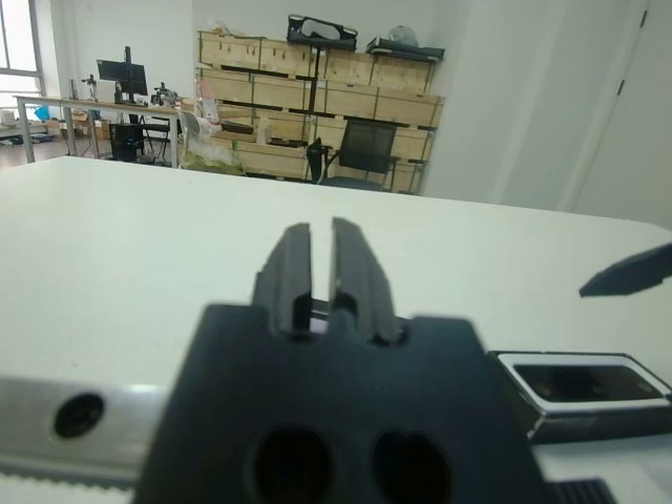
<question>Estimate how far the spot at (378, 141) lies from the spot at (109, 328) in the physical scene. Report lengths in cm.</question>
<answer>239.4 centimetres</answer>
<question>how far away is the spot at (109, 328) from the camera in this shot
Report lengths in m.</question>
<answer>0.202 metres</answer>
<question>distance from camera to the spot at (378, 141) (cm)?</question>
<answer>234.0 centimetres</answer>
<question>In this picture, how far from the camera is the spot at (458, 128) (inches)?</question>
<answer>94.7 inches</answer>
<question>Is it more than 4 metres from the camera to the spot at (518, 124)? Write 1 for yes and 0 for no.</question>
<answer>0</answer>
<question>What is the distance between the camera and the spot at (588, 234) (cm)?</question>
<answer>57.2 centimetres</answer>
